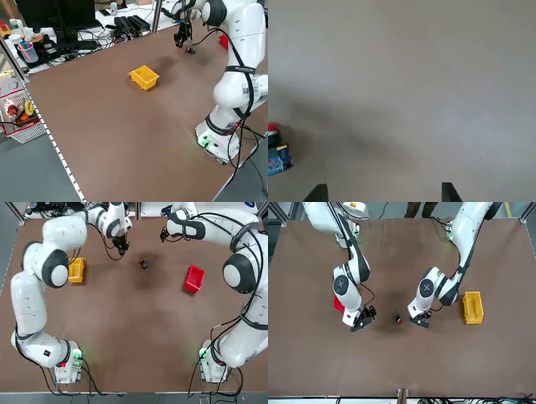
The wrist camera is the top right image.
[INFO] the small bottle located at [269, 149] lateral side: left
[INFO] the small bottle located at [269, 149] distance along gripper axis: 14.0 cm
